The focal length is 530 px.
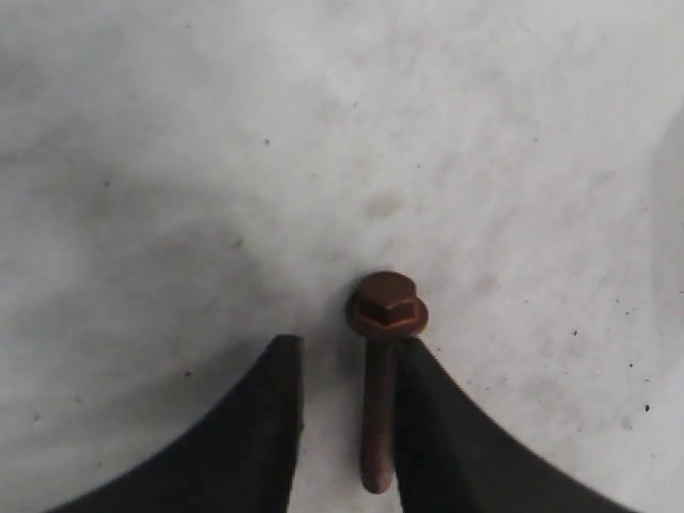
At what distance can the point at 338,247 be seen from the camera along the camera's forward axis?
0.13 meters

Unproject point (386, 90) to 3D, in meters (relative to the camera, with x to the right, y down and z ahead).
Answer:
(0.010, -0.032, 0.119)

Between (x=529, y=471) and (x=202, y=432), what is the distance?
0.147 ft

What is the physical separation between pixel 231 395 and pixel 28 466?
4.7 centimetres

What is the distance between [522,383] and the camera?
19.7cm

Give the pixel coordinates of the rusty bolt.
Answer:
(378,395)

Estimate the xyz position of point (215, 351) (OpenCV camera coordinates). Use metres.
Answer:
(-0.028, 0.026, 0.116)

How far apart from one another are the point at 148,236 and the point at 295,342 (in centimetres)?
3.6

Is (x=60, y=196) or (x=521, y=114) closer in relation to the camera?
(x=60, y=196)

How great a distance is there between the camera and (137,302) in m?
0.10

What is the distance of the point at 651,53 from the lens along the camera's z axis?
173 millimetres

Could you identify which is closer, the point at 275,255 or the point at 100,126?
the point at 100,126

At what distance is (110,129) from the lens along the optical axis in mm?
90

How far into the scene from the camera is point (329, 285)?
129mm

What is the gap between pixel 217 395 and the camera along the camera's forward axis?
0.396 feet

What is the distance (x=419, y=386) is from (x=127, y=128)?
2.67 inches

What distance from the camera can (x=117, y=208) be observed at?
0.10m

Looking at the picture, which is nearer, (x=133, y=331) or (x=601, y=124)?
(x=133, y=331)
